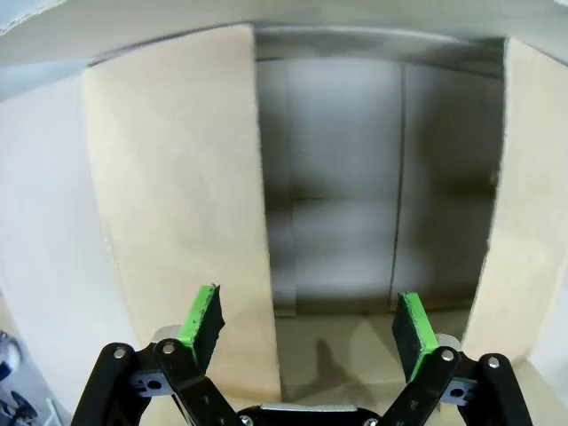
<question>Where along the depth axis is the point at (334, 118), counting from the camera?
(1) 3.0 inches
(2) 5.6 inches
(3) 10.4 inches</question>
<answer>(3)</answer>
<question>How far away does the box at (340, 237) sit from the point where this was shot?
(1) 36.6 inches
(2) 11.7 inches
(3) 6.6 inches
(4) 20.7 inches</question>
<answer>(2)</answer>
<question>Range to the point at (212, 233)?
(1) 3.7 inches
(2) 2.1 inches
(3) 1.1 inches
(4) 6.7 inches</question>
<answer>(4)</answer>
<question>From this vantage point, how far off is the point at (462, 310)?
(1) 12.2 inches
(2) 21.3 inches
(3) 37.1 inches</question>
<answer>(1)</answer>
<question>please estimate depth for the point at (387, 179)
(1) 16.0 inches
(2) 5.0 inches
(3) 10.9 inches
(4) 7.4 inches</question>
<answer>(3)</answer>
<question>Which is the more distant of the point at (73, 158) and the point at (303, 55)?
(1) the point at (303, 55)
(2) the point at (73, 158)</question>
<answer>(2)</answer>
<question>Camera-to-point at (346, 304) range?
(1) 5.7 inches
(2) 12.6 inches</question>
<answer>(2)</answer>
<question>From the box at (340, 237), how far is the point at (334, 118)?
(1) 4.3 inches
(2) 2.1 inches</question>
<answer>(1)</answer>
